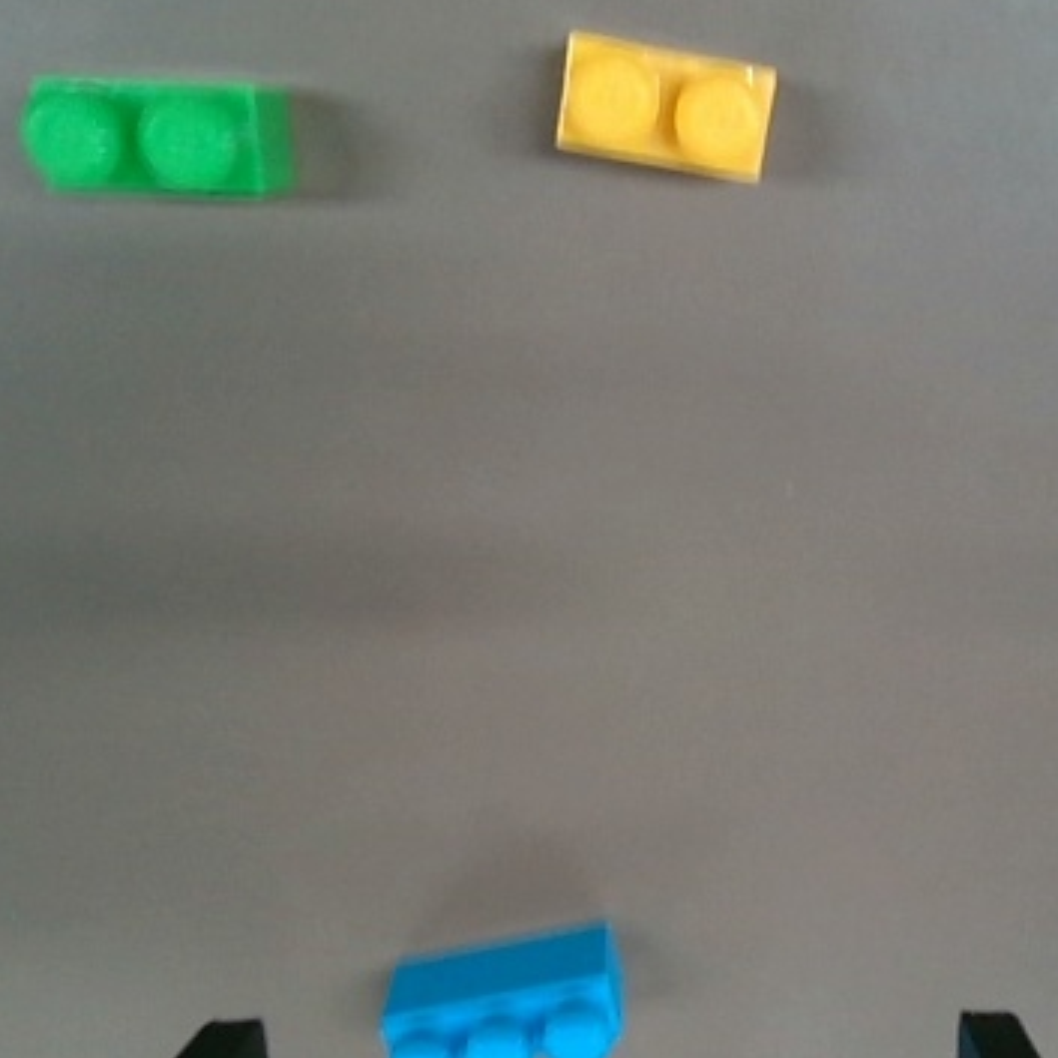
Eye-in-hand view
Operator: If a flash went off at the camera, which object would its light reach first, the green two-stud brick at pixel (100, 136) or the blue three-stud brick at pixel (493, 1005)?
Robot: The green two-stud brick
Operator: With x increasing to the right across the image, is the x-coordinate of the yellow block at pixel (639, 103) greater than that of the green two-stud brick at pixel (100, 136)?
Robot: Yes
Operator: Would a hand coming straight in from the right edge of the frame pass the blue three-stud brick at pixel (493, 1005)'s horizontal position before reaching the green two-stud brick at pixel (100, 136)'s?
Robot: Yes
